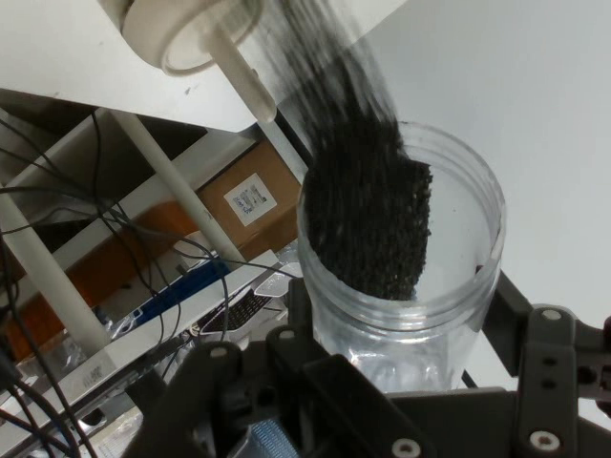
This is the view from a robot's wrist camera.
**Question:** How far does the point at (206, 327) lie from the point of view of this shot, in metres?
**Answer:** approx. 1.643 metres

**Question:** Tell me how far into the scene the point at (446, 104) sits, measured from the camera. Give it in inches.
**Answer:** approx. 43.1 inches

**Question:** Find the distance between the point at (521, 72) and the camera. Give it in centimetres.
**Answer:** approx. 102.3 centimetres

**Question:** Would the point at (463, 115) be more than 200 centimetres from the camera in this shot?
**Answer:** no

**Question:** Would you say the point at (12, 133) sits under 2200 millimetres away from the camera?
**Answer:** yes

